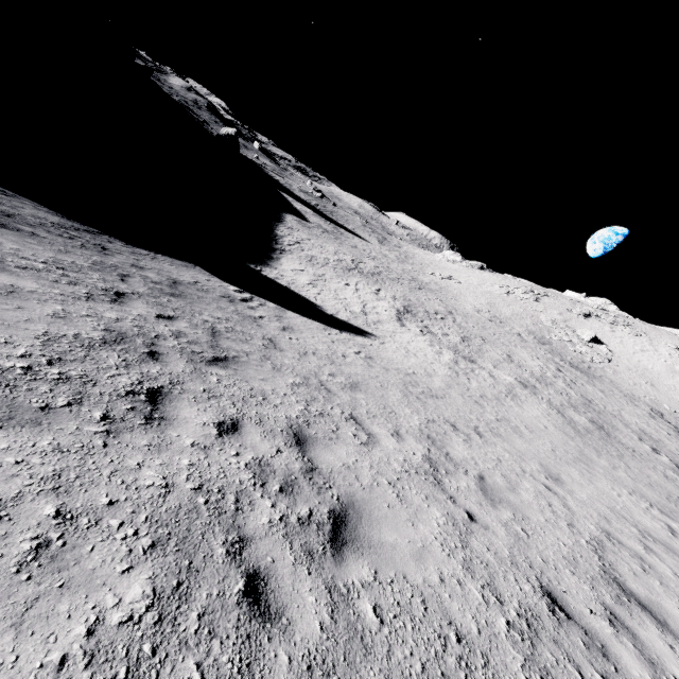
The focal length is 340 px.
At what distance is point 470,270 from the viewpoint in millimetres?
69688

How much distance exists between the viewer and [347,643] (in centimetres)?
256

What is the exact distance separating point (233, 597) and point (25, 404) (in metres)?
2.65

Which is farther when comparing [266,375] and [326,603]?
[266,375]

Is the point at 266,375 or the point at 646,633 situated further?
the point at 266,375

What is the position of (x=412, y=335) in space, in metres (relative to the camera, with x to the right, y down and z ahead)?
(4.65, -0.24, 21.70)

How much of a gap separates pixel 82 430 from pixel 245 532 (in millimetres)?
1858

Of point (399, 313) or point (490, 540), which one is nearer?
point (490, 540)

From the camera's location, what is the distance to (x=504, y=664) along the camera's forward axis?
10.1ft

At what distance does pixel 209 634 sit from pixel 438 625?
7.00 feet

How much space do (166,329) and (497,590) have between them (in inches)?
274

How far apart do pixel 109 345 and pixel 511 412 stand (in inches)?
580

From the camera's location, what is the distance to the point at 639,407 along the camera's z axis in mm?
27625

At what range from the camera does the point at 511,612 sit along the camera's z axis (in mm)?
3771

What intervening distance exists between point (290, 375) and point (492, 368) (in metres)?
16.5

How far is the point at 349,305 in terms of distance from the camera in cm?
2305

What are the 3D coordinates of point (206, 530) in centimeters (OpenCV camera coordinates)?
(-113, 162, 288)

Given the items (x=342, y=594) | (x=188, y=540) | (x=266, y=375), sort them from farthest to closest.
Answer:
(x=266, y=375) > (x=342, y=594) > (x=188, y=540)

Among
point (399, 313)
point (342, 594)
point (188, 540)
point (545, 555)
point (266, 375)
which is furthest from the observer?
point (399, 313)

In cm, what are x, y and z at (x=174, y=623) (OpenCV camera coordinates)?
(-103, 177, 212)

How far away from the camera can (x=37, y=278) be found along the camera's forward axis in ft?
19.7

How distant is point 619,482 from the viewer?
37.0 feet

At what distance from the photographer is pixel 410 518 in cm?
462
